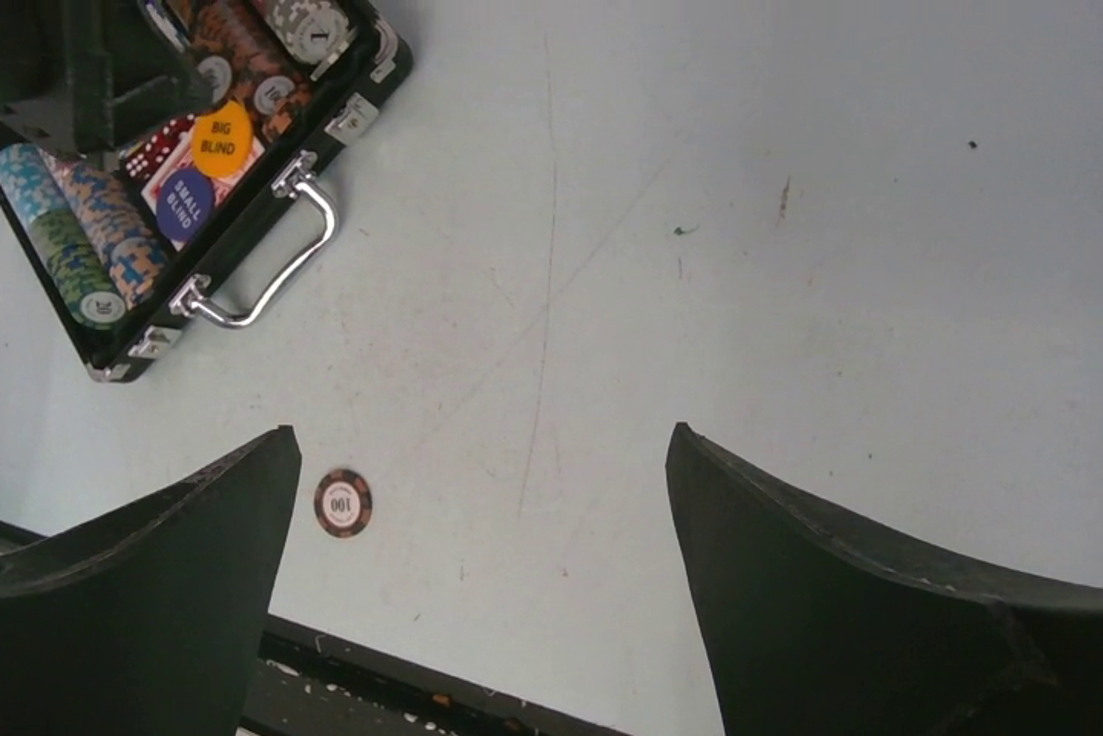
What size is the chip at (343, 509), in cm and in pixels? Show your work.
Real size: about 4.0 cm
Endpoints: (343, 469), (343, 537)
Apparent size = 537 - 469 = 68 px
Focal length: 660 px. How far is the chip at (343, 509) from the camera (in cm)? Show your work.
Distance from the camera = focal length * real size / apparent size = 660 * 4.0 / 68 = 38.8 cm
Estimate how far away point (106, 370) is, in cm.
43.2
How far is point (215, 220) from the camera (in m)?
0.39
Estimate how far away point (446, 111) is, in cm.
38.1
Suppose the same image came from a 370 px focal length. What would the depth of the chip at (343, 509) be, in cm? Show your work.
Distance from the camera = focal length * real size / apparent size = 370 * 4.0 / 68 = 21.8 cm
